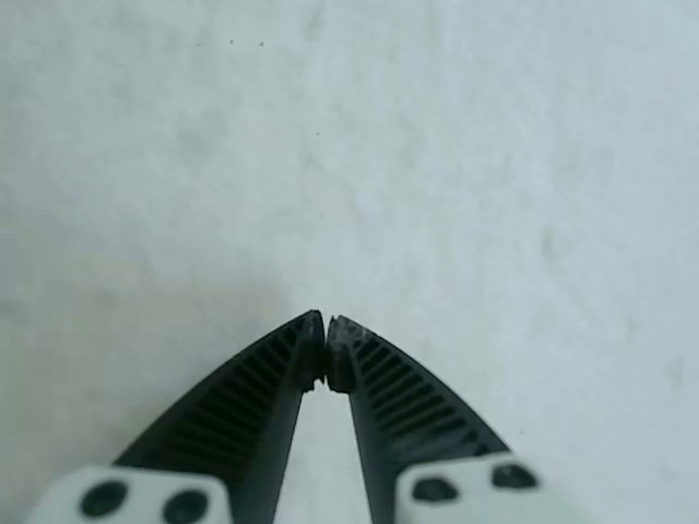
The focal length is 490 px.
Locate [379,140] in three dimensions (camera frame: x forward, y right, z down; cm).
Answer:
(17.9, 0.7, -4.4)

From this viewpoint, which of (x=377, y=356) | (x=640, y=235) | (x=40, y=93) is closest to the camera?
(x=377, y=356)

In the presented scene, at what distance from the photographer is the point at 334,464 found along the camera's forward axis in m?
0.168

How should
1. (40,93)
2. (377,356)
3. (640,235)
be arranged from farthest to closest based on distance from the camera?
1. (640,235)
2. (40,93)
3. (377,356)

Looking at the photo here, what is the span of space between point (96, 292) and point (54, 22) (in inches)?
3.48

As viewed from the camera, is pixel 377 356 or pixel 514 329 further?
pixel 514 329

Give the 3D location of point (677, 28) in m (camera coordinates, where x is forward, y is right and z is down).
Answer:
(0.216, 0.140, -0.103)

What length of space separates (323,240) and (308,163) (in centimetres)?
2.8

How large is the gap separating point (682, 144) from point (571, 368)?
0.107 m

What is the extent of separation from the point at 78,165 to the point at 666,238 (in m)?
0.219

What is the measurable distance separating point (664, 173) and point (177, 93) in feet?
0.628

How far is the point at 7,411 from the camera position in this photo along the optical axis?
141 millimetres

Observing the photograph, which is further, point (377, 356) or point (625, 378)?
point (625, 378)

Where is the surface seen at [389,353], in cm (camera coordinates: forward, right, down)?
(11.6, 0.7, 2.1)

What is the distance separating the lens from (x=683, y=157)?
0.207 m

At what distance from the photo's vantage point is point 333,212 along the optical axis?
170mm

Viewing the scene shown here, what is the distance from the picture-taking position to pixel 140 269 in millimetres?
152

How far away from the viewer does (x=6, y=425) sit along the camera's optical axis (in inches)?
5.51

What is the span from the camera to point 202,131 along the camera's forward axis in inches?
6.45

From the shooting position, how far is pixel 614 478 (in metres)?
0.193

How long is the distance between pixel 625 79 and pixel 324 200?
137mm

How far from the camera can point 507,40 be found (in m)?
0.193
